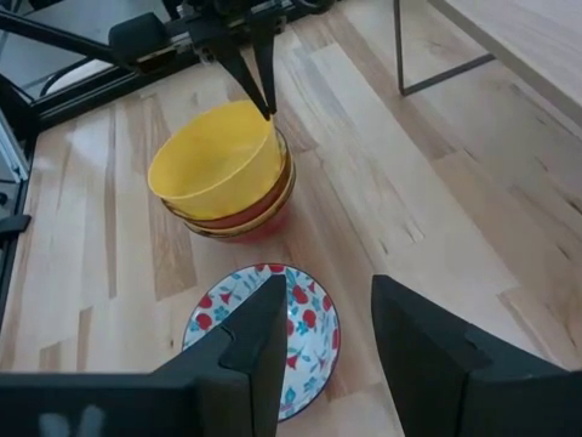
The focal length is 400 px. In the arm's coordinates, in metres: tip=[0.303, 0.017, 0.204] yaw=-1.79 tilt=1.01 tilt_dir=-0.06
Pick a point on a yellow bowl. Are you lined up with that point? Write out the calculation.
Yellow bowl: pixel (215, 168)
Going straight down, the gripper lands at: (382, 425)
Offset right in the picture: about -0.126 m
Offset up in the picture: about 0.220 m
Picture right, in the arm's axes = (cos(yaw), sin(yaw)) = (cos(-1.79), sin(-1.79)) = (-0.217, -0.976)
Picture up, in the arm's axes = (-sin(yaw), cos(yaw)) = (0.976, -0.217)
Move = offset right * picture right + offset up * picture up = -0.126 * (-0.217, -0.976) + 0.220 * (0.976, -0.217) = (0.242, 0.075) m
Goal = tip + move = (0.303, 0.017) + (0.242, 0.075) = (0.545, 0.092) m
Length of the move = sqrt(0.242^2 + 0.075^2) = 0.253 m
Lined up (within 0.02 m)? 0.253 >= 0.02, so no
